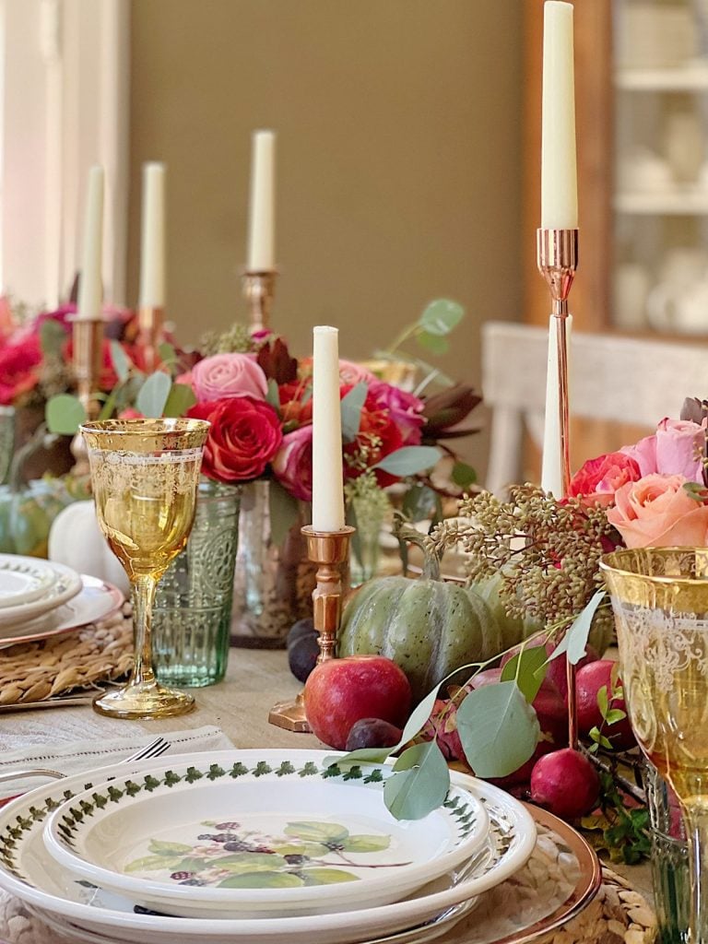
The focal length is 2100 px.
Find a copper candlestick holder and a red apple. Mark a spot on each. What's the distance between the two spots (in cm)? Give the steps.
Copper candlestick holder: pixel (559, 293), depth ≈ 125.0 cm
Red apple: pixel (355, 696), depth ≈ 128.0 cm
Difference across the image ≈ 27.1 cm
Depth difference = 128.0 − 125.0 = 3.0 cm
Total distance = √(difference across the image² + depth difference²) = √(27.1² + 3.0²) = 27.3 cm
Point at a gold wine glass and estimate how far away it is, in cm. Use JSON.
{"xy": [144, 533], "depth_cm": 138.8}
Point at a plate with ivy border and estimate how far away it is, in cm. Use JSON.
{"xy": [260, 837], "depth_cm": 111.6}
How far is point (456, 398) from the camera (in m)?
1.722
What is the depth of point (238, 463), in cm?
155.8
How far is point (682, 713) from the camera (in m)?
0.997
